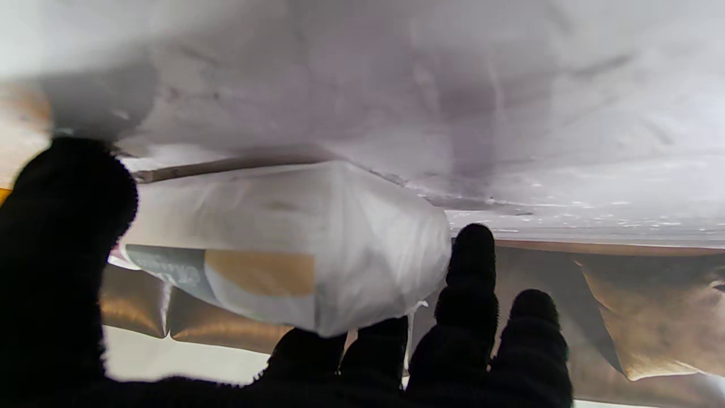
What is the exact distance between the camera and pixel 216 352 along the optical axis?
479 millimetres

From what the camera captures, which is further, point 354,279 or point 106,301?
point 106,301

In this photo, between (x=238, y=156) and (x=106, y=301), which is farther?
(x=106, y=301)

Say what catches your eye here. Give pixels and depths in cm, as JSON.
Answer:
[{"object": "pack", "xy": [294, 238], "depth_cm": 6.8}]

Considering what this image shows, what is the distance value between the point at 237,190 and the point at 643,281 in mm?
532

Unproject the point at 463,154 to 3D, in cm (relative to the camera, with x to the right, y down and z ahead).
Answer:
(2.4, -1.3, 7.1)

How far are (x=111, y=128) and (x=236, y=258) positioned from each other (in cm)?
3.8

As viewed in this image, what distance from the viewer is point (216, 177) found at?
85mm

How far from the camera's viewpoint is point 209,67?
0.04m

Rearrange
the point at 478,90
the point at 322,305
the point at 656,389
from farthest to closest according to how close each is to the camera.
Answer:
1. the point at 656,389
2. the point at 322,305
3. the point at 478,90

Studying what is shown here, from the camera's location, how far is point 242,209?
0.248 feet

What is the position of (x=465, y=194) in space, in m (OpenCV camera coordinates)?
(0.041, -0.006, 0.118)

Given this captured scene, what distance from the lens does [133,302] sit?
52.3cm

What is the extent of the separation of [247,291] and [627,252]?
1.686 ft

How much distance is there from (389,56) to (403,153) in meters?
0.04

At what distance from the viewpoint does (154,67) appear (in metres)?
0.04

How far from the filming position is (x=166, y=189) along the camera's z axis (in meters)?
0.10

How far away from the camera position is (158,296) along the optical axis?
1.698 feet
